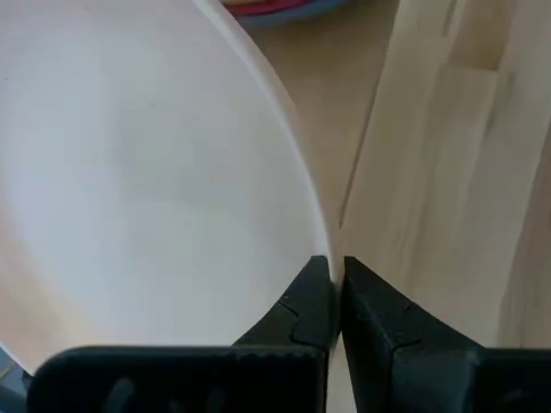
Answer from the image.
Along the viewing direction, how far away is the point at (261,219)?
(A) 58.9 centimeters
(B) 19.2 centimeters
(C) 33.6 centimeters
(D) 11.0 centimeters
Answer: D
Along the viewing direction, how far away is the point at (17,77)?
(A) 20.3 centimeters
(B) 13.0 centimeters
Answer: B
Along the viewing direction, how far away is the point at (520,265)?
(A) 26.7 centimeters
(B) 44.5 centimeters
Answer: A
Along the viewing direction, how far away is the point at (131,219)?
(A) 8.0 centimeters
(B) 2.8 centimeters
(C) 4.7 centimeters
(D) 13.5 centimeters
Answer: D
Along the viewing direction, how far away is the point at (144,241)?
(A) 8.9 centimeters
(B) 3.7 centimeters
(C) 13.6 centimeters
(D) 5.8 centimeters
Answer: C
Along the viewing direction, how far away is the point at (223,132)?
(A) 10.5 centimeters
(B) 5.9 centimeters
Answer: A
